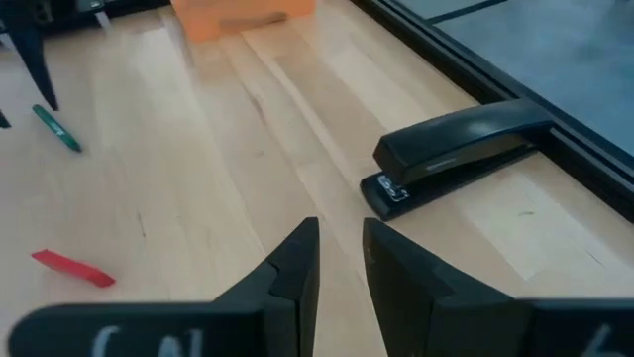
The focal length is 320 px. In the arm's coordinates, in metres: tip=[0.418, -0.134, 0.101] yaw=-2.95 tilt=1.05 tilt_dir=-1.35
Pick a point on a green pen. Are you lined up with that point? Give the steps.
Green pen: at (47, 118)
Spot straight below the gripper: (341, 323)
Error right in the picture ≈ -0.269 m
Error up in the picture ≈ 0.177 m
Picture right, in the arm's axes = (cos(yaw), sin(yaw)) = (cos(-2.95), sin(-2.95)) = (-0.982, -0.190)
Picture up, in the arm's axes = (-sin(yaw), cos(yaw)) = (0.190, -0.982)
Move = error right * picture right + error up * picture up = -0.269 * (-0.982, -0.190) + 0.177 * (0.190, -0.982) = (0.298, -0.123) m
Goal = tip + move = (0.418, -0.134) + (0.298, -0.123) = (0.716, -0.257) m
Distance to move = sqrt(0.298^2 + (-0.123)^2) = 0.322 m
Lined up (within 0.02 m)? 0.322 >= 0.02, so no
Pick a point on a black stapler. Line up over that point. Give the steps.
Black stapler: at (441, 153)
Spot straight below the gripper: (341, 323)
Error right in the picture ≈ 0.067 m
Error up in the picture ≈ 0.088 m
Picture right, in the arm's axes = (cos(yaw), sin(yaw)) = (cos(-2.95), sin(-2.95)) = (-0.982, -0.190)
Picture up, in the arm's axes = (-sin(yaw), cos(yaw)) = (0.190, -0.982)
Move = error right * picture right + error up * picture up = 0.067 * (-0.982, -0.190) + 0.088 * (0.190, -0.982) = (-0.049, -0.099) m
Goal = tip + move = (0.418, -0.134) + (-0.049, -0.099) = (0.369, -0.233) m
Distance to move = sqrt((-0.049)^2 + (-0.099)^2) = 0.110 m
Lined up to begin with (within 0.02 m)? 0.110 >= 0.02, so no
